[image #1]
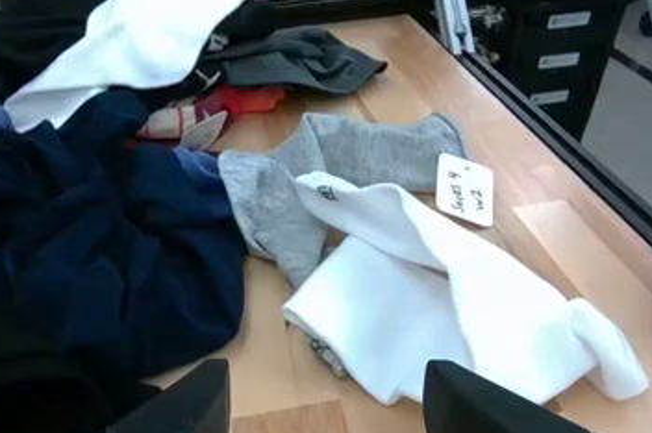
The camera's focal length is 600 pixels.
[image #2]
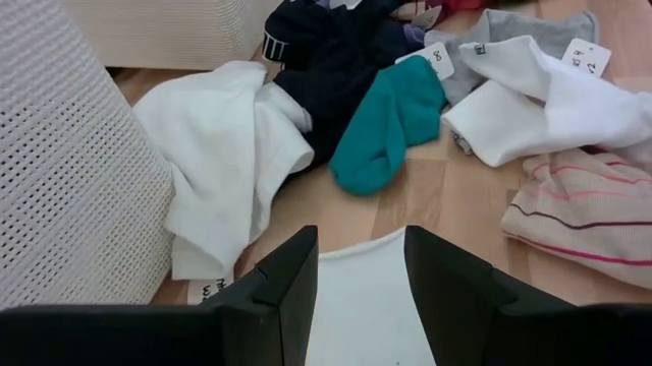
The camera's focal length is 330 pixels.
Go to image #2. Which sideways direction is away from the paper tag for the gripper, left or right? left
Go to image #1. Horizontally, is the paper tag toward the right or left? right
